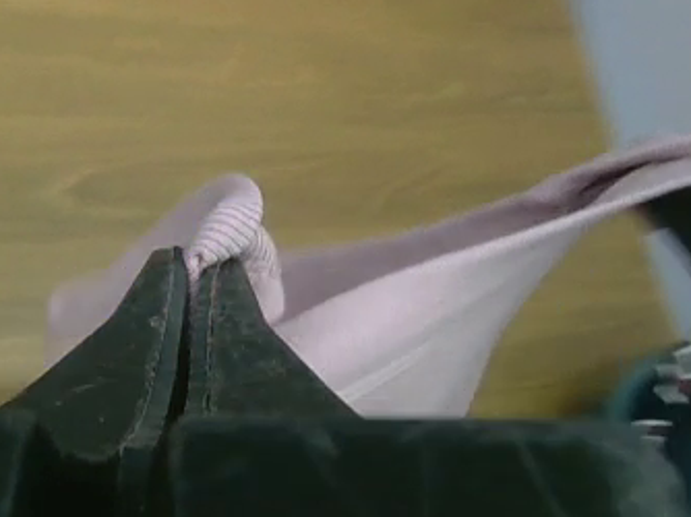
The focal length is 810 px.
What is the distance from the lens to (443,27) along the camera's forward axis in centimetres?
74.0

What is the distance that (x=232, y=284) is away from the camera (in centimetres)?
12.3

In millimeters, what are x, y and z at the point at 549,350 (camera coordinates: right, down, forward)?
(161, 72, 688)

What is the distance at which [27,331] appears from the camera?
1.436ft

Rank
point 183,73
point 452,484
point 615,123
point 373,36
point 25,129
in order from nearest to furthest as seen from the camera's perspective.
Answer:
point 452,484 < point 25,129 < point 183,73 < point 373,36 < point 615,123

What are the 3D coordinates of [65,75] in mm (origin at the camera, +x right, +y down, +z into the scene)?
(-180, -118, 496)

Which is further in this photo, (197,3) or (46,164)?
(197,3)

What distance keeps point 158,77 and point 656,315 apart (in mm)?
508

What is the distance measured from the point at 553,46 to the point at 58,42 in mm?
523

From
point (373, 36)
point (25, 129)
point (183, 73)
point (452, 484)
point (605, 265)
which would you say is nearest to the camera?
point (452, 484)

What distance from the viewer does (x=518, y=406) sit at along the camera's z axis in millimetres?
648

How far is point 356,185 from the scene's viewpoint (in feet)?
2.029

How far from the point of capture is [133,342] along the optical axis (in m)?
0.098

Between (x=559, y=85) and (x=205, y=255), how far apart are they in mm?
737

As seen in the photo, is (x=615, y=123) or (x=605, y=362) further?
(x=615, y=123)

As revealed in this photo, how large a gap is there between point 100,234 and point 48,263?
0.038 metres

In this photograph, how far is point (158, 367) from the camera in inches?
3.55

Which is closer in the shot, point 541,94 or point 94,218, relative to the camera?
point 94,218

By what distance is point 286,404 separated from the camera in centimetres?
8.1

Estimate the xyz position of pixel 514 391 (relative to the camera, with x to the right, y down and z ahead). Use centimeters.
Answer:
(12.5, 10.0, 65.0)

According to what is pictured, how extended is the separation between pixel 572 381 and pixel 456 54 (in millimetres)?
296

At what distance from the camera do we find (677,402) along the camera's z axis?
24.66 inches

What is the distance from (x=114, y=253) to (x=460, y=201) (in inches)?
12.14
